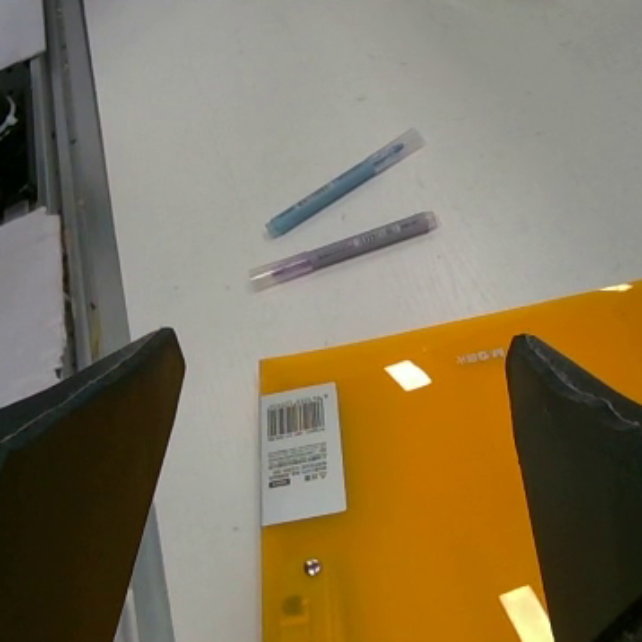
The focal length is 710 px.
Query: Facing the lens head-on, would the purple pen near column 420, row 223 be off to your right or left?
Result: Left.
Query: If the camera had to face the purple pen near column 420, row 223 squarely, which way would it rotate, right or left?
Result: Right.
